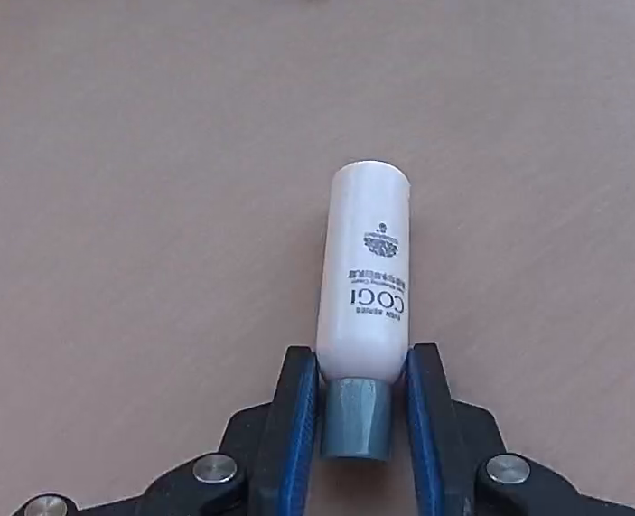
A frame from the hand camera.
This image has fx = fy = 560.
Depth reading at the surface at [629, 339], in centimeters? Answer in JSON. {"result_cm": 11.1}
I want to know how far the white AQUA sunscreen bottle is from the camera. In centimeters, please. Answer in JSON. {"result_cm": null}
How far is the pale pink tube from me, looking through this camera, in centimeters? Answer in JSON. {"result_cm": 11.8}
